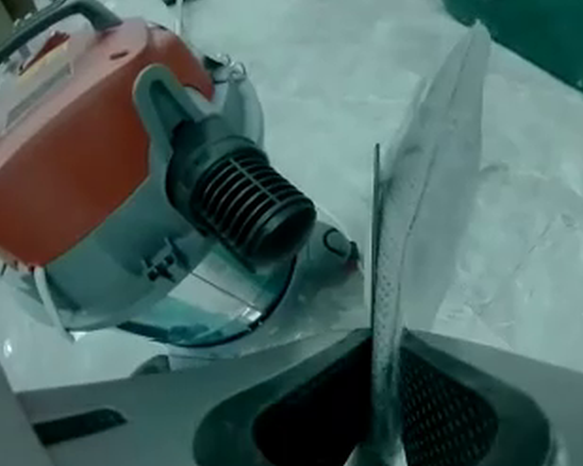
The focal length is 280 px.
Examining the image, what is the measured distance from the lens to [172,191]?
17.2 cm

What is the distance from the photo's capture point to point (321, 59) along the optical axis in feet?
2.61

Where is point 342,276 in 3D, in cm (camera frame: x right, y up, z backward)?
(8.8, -7.8, -50.6)

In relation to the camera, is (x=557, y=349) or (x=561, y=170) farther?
(x=561, y=170)

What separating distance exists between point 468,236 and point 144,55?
55.5 centimetres

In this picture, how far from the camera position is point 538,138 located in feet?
1.73

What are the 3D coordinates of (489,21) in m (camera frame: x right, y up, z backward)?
(0.643, 0.736, -0.662)

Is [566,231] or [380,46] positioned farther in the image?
[380,46]

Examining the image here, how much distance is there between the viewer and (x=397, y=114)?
645 millimetres

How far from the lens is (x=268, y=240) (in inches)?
5.79

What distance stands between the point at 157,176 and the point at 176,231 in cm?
3.9

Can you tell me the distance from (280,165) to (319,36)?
1.866 ft

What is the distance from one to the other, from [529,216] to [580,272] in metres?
0.16

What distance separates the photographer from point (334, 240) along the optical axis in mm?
453

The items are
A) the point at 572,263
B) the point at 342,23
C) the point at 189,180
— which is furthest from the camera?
the point at 342,23

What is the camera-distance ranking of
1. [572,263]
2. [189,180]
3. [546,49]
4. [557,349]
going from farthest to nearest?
[546,49] > [572,263] > [557,349] > [189,180]

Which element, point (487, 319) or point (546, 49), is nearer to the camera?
point (487, 319)

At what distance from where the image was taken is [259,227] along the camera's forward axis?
0.14 metres

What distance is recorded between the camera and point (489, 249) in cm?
46.1

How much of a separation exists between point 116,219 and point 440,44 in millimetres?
1028

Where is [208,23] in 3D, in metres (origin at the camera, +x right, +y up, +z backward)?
(-0.400, 0.853, -1.052)

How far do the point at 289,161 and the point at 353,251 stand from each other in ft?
0.88

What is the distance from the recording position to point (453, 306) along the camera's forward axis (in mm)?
443
